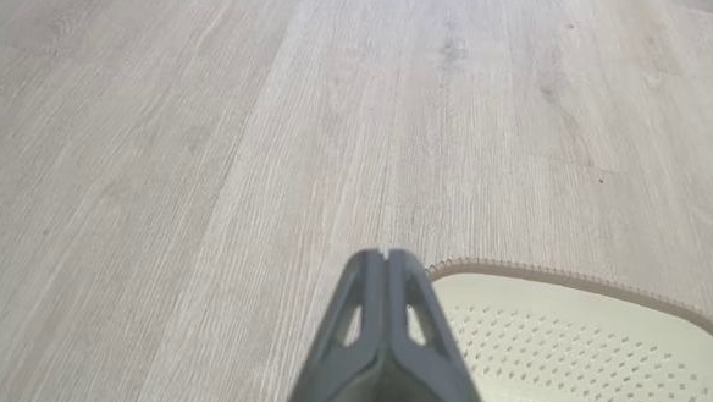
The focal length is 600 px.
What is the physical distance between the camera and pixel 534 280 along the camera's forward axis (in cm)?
49.1

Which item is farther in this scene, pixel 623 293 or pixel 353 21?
pixel 353 21

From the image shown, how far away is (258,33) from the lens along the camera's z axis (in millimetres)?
946

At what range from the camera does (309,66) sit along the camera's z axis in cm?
90.6

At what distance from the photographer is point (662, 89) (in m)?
1.017

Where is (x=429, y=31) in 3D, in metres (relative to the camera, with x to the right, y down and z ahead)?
(0.125, -0.296, 1.028)

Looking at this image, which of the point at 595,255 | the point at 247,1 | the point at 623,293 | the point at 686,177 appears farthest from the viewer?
the point at 247,1

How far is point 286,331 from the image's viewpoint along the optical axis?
604 mm

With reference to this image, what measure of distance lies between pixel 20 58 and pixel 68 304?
1.354ft

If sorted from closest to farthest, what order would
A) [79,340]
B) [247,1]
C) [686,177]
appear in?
[79,340] → [686,177] → [247,1]

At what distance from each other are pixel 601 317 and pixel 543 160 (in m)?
0.367

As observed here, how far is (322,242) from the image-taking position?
68.5 centimetres

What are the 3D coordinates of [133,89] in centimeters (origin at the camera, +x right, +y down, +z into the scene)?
(-29.7, -14.9, 81.5)

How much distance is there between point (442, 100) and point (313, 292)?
0.401m

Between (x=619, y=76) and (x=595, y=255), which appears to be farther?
(x=619, y=76)

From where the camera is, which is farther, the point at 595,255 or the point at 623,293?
the point at 595,255

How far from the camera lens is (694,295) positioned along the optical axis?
0.703 meters

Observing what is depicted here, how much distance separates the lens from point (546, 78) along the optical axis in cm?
98.1

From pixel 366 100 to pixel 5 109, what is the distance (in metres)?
0.463

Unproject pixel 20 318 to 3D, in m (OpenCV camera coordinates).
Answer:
(-0.316, 0.110, 0.581)

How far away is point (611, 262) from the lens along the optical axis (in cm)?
72.3

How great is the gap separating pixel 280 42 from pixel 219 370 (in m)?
0.552

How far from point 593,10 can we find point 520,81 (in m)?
0.371
